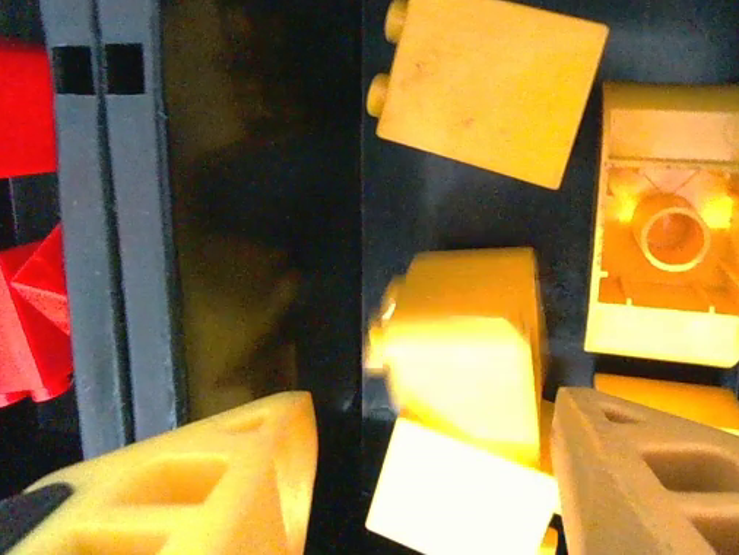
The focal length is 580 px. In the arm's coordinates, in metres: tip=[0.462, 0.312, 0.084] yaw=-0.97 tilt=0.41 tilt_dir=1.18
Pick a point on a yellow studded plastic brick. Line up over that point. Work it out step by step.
Yellow studded plastic brick: at (485, 88)
Going straight down, the gripper lands at: (458, 366)
Error right in the picture ≈ 0.005 m
Error up in the picture ≈ 0.055 m
Picture right, in the arm's axes = (cos(yaw), sin(yaw)) = (cos(-0.97), sin(-0.97)) = (0.565, -0.825)
Picture up, in the arm's axes = (-sin(yaw), cos(yaw)) = (0.825, 0.565)
Move = error right × picture right + error up × picture up = 0.005 × (0.565, -0.825) + 0.055 × (0.825, 0.565) = (0.048, 0.027) m
Target = tip + move = (0.462, 0.312) + (0.048, 0.027) = (0.510, 0.339) m
Length of the move = √(0.048² + 0.027²) = 0.055 m
Lined up to begin with (within 0.02 m)? 0.055 ≥ 0.02, so no
